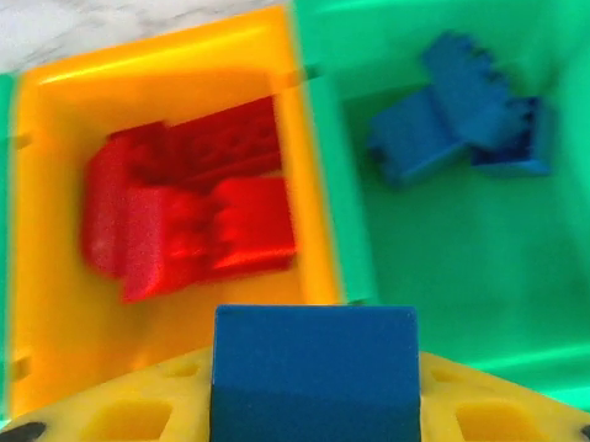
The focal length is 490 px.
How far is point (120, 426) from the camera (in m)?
0.071
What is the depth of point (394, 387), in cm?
7.1
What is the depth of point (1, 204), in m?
0.191
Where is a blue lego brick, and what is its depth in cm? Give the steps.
Pixel: (317, 383)
Edges: (212, 393), (419, 393)
Apparent size = 419 - 212 = 207 px
Real size ≈ 3.1 cm
Distance from the camera = focal length * real size / apparent size = 490 * 3.1 / 207 = 7.3 cm
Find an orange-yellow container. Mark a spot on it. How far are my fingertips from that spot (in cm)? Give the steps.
Where the fingertips would meet: at (315, 376), depth ≈ 9.3 cm
Orange-yellow container: at (79, 339), depth ≈ 19.6 cm
Forward = object depth - fingertip depth = 19.6 - 9.3 = 10.3 cm
Right of the fingertips ≈ -9.5 cm
Down from the fingertips ≈ 2.5 cm
Distance = sqrt(forward^2 + right^2 + down^2) = sqrt(10.3^2 + (-9.5)^2 + 2.5^2) = 14.2 cm
